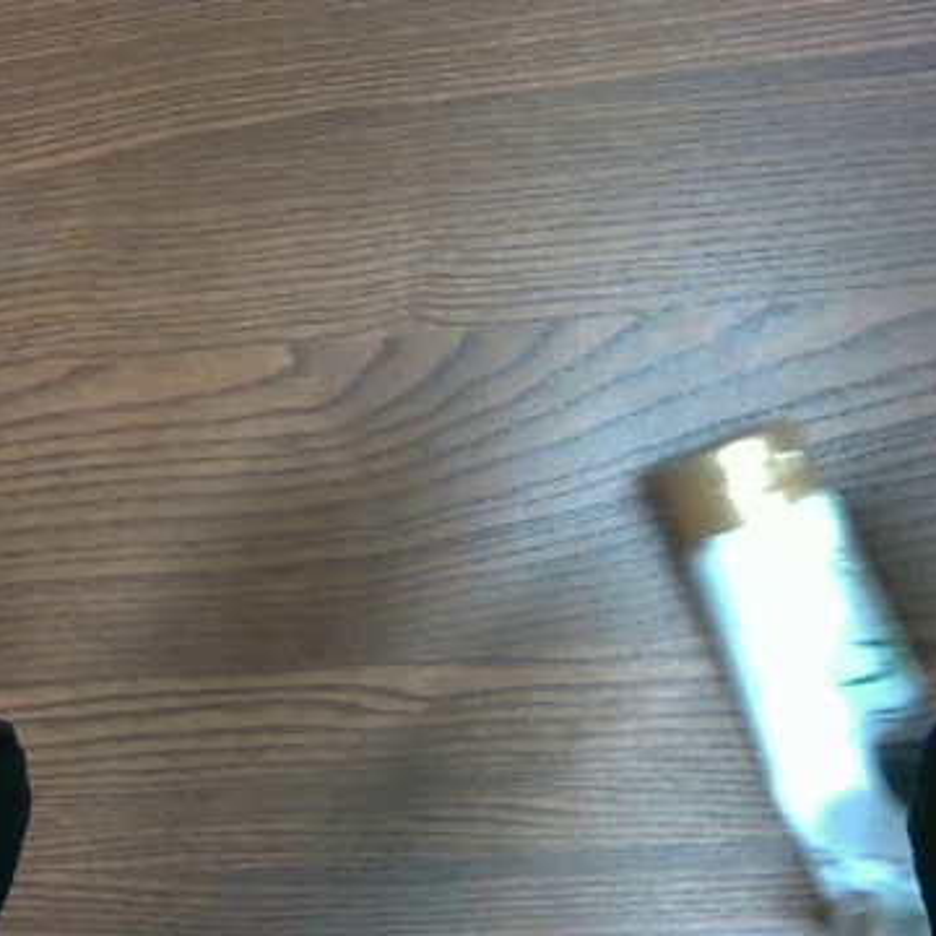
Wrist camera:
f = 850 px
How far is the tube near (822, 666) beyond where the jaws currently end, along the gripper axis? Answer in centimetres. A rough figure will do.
Roughly 14 centimetres.

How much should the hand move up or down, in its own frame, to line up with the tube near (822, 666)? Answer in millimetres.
Down: 103 millimetres.

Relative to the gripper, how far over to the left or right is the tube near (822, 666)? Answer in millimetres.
Right: 119 millimetres.

